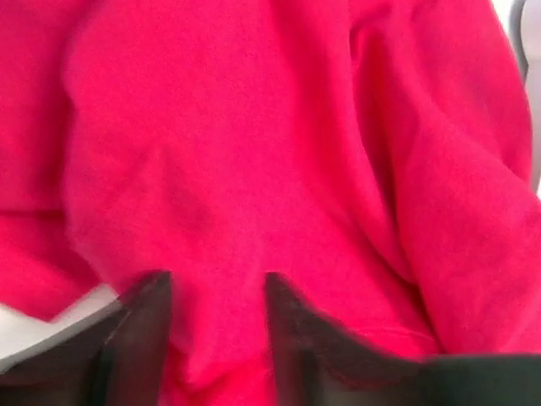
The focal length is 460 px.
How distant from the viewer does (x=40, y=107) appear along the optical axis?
0.456ft

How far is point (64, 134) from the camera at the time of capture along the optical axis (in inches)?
5.58

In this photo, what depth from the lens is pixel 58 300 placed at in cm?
15.2

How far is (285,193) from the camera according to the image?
0.169 meters

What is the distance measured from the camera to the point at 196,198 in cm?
15.0

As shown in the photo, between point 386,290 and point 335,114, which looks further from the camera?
point 386,290

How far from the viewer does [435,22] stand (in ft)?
0.629

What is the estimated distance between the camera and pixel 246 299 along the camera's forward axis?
0.165 m

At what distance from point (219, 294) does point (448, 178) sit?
0.095 meters

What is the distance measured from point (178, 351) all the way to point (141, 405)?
0.057 meters

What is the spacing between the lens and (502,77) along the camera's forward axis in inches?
8.14

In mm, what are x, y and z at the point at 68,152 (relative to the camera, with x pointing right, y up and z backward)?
(-60, 15, -132)

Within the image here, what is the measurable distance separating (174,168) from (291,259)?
2.21 inches

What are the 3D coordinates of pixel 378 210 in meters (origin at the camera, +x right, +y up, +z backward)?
(0.041, -0.003, -0.180)

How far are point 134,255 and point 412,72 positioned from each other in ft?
0.407

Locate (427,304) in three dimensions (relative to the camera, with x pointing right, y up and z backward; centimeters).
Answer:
(6.4, -4.2, -19.1)

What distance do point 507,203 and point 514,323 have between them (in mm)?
47

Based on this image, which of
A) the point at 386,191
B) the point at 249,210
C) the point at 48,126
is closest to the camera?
the point at 48,126

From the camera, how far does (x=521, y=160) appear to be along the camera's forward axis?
0.686ft

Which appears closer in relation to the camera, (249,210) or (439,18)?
(249,210)

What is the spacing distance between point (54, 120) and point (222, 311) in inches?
3.29

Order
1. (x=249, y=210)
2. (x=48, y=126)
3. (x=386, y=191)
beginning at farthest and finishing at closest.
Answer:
1. (x=386, y=191)
2. (x=249, y=210)
3. (x=48, y=126)

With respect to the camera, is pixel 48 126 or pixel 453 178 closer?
pixel 48 126
